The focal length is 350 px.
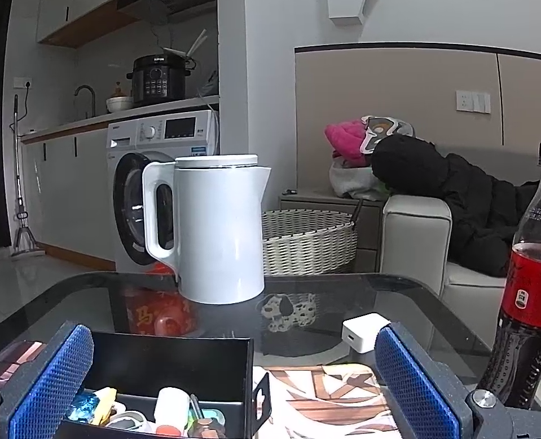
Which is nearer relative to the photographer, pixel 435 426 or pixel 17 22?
pixel 435 426

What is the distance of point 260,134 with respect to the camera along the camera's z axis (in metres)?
1.354

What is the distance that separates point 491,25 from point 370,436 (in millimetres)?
1813

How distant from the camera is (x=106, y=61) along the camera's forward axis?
220.3 centimetres

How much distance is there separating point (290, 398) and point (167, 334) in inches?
7.82

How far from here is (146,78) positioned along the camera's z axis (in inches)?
57.74

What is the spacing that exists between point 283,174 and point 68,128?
1316 mm

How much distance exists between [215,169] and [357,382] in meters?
0.337

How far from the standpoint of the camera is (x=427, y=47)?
4.548 feet

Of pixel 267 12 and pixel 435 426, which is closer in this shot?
pixel 435 426

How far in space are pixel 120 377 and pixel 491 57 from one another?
5.901 feet

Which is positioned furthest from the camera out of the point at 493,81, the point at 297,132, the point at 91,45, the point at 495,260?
the point at 91,45

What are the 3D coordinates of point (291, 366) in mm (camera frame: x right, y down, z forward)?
(26, 160, 354)

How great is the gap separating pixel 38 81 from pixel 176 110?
1678 mm

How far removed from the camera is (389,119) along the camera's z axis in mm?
1438

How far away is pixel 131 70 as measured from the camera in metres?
2.112

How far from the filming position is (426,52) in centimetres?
139.5

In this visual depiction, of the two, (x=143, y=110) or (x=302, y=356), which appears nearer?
(x=302, y=356)

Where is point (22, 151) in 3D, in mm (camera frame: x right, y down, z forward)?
(-1811, -527, 2047)

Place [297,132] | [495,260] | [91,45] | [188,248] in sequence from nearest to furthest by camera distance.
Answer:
[188,248]
[495,260]
[297,132]
[91,45]

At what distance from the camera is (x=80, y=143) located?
5.755 ft

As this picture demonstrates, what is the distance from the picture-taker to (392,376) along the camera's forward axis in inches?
3.81

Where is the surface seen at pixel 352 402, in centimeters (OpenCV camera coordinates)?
(8.1, 17.0, 28.7)
